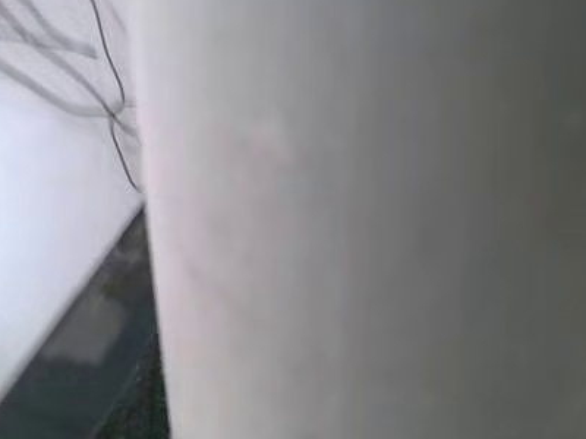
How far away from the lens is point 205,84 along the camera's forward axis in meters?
0.049

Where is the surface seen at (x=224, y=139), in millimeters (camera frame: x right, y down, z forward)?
(-6, -6, 49)

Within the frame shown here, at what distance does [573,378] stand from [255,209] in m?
0.030

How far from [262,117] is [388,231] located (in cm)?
1.3

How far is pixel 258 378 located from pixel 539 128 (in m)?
0.031

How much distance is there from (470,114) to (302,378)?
0.084ft

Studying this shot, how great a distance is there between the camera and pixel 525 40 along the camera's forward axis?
0.143 ft

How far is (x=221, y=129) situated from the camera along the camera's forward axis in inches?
1.93

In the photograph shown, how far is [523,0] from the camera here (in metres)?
0.043

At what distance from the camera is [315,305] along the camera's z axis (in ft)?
0.161

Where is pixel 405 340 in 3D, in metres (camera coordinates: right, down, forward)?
(0.009, 0.010, 0.048)

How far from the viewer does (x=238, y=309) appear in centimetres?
5.2

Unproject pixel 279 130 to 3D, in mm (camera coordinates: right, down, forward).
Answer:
(-1, -7, 47)

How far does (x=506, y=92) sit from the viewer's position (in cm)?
4.4

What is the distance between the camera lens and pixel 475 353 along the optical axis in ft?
0.159

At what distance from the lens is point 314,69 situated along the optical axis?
0.149 ft

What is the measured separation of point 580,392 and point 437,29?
3.2 centimetres

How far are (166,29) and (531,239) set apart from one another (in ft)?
0.111
